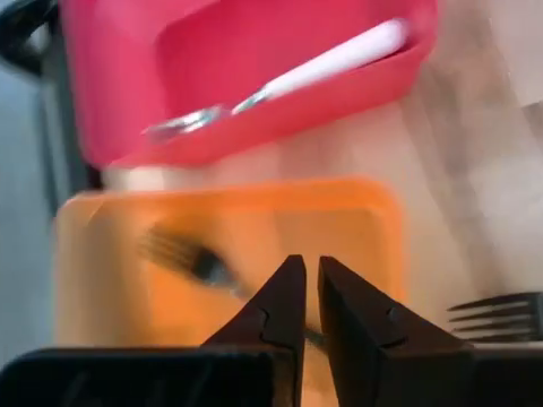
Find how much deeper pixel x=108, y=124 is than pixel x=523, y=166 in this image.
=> Roughly 3.2 centimeters
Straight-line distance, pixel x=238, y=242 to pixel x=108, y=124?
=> Roughly 10.3 centimeters
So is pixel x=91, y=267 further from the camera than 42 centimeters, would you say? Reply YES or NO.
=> NO
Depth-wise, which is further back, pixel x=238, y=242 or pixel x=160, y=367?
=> Pixel x=238, y=242
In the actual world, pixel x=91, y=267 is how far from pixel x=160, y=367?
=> Roughly 21.1 centimeters
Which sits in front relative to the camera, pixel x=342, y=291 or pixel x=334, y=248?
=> Pixel x=342, y=291
